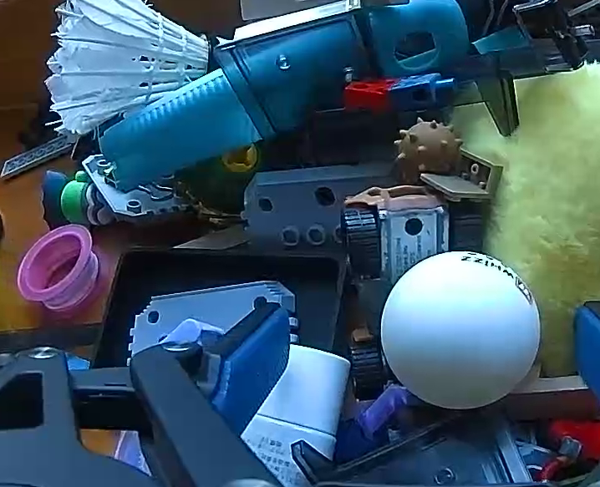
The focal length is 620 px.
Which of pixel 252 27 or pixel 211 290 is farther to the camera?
pixel 211 290

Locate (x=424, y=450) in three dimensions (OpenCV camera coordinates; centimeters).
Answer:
(2.9, 5.3, 15.0)

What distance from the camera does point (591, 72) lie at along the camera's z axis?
15.2 centimetres

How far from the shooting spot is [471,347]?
14.0 cm

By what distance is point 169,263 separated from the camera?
241mm

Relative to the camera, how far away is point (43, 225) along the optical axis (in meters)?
0.324

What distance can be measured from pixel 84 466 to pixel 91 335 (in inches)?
7.65

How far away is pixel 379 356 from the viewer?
17.6 centimetres

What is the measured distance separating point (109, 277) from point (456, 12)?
0.186 metres

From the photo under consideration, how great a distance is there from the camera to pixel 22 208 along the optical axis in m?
0.343

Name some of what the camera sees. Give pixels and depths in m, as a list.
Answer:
- white ping-pong ball (459, 340): 0.141 m
- white feather shuttlecock (119, 54): 0.219 m

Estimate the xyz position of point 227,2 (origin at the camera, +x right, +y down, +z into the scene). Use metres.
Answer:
(-0.038, -0.114, 0.284)

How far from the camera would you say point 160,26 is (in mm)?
226

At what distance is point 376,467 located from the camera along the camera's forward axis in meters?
0.155

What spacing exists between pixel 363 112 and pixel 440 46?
0.113ft

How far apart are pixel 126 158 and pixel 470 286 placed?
0.148 metres

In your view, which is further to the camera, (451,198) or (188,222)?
(188,222)

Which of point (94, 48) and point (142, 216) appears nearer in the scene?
point (94, 48)
